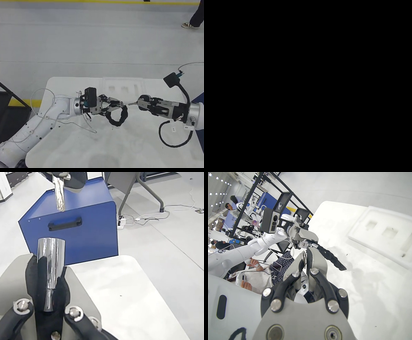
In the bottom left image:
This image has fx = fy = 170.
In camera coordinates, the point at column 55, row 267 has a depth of 111mm.
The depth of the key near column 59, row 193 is 136mm.
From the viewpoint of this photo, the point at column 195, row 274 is 1526mm away.
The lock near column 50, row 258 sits 112mm from the camera.
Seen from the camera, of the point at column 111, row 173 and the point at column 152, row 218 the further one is the point at column 111, row 173.
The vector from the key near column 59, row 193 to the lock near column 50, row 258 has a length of 58mm.
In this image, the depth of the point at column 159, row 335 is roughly 432mm.
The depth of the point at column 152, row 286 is 576mm.
